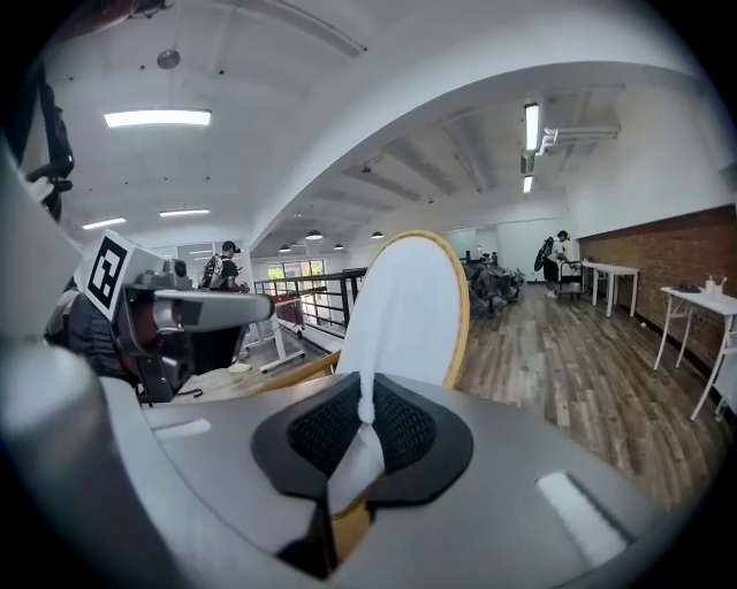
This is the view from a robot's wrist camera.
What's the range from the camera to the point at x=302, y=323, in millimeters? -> The depth of the point at x=302, y=323 is 1956 mm.
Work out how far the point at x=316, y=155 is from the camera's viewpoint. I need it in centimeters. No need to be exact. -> The distance between the lens and the point at x=316, y=155 is 173 cm.
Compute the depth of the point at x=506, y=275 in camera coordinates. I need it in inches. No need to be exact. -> In camera coordinates, the point at x=506, y=275 has a depth of 110 in.
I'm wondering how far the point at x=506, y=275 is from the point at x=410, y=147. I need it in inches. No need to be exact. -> The segment joining the point at x=410, y=147 and the point at x=506, y=275 has a length of 127 in.
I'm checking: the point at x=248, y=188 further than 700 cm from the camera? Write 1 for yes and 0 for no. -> 0
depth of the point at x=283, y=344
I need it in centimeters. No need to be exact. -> Looking through the camera, the point at x=283, y=344 is about 244 cm away.
